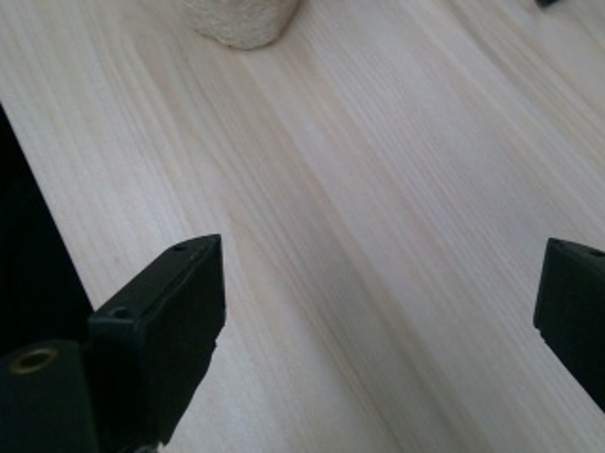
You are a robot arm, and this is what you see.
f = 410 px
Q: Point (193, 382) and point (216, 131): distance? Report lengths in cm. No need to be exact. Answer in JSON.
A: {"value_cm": 13}
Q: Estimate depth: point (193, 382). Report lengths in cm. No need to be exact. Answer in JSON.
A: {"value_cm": 8}
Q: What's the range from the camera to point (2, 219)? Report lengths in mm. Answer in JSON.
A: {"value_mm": 298}
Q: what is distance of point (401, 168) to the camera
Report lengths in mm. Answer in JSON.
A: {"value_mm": 174}
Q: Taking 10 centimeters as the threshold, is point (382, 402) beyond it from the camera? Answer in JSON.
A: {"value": true}
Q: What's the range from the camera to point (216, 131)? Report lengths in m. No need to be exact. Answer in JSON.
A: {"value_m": 0.19}
